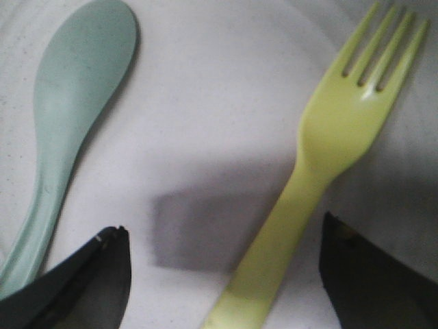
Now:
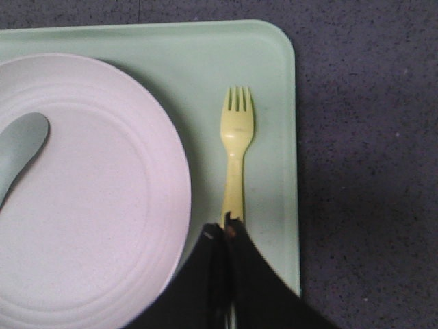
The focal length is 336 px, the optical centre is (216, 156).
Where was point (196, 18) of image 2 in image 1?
out of view
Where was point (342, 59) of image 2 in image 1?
out of view
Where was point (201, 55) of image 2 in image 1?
out of view
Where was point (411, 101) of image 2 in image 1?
out of view
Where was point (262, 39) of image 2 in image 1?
out of view
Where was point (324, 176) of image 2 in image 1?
out of view
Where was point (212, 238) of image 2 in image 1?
on the gripper
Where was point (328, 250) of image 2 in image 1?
out of view
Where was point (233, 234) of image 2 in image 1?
on the gripper
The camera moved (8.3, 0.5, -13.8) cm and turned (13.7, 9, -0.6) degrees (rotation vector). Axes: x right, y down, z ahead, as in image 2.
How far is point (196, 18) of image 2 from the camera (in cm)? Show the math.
In image 1: out of view, so can't triangulate
Depth by eye: about 28.5 cm
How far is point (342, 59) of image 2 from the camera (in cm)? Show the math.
In image 1: out of view, so can't triangulate
Depth by eye: about 26.9 cm
